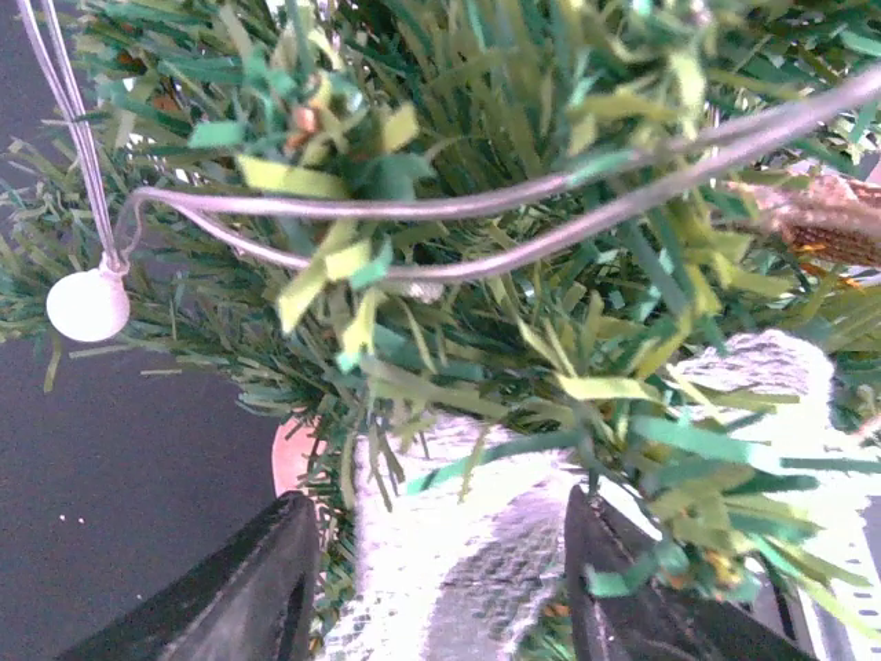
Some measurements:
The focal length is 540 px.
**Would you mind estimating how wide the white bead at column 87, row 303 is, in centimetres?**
Around 1.6 centimetres.

